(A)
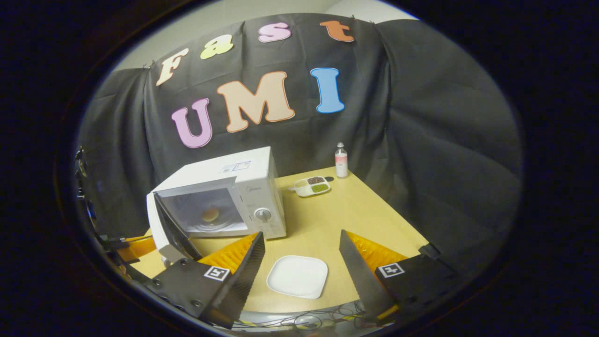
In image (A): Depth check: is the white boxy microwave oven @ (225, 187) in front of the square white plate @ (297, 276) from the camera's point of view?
No.

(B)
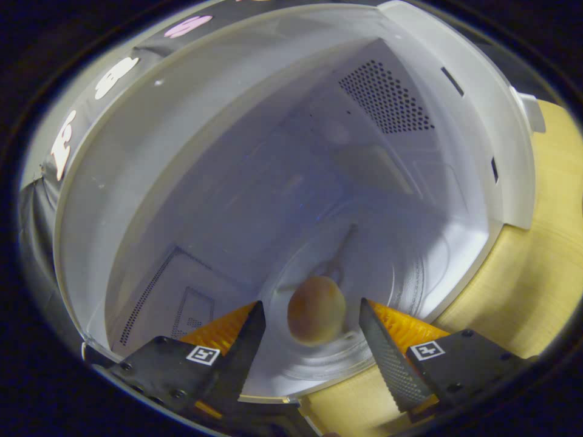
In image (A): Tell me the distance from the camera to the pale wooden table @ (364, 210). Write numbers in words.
Forty-six centimetres.

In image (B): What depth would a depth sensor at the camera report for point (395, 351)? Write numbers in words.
Six centimetres.

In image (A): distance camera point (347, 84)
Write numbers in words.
Sixty-three centimetres.

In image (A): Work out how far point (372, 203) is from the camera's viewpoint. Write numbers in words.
Forty-eight centimetres.

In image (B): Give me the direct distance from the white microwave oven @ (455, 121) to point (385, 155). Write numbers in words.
Nine centimetres.

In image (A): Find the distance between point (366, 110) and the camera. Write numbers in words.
Sixty-eight centimetres.

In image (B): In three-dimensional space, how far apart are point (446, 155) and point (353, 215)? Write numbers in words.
Eighteen centimetres.

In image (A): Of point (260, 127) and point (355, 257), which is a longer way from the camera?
Point (260, 127).

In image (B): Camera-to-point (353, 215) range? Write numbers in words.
Twenty-six centimetres.

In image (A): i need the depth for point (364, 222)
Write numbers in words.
Forty-one centimetres.

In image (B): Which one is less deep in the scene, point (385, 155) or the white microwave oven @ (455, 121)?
The white microwave oven @ (455, 121).

